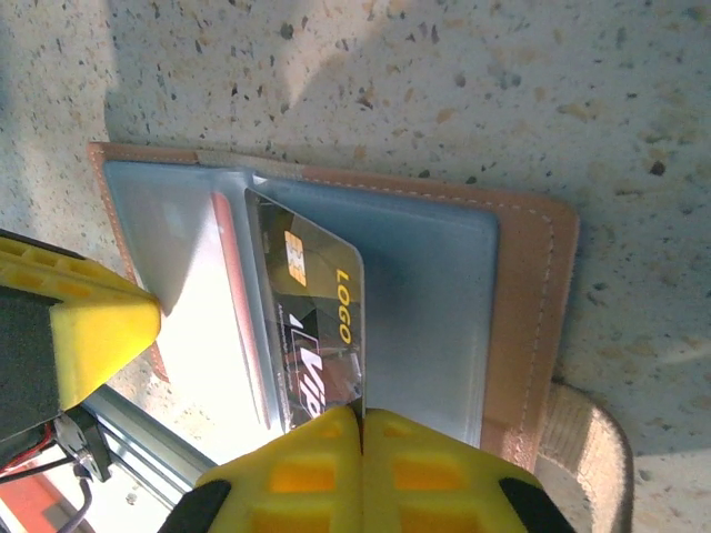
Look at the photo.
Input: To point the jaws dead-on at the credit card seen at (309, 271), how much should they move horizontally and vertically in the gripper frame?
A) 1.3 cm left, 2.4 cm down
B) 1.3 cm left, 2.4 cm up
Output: B) 1.3 cm left, 2.4 cm up
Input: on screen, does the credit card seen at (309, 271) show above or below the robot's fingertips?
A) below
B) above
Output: B) above
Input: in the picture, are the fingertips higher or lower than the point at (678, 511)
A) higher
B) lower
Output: A) higher
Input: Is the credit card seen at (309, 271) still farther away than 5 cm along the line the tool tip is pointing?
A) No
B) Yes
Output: A) No
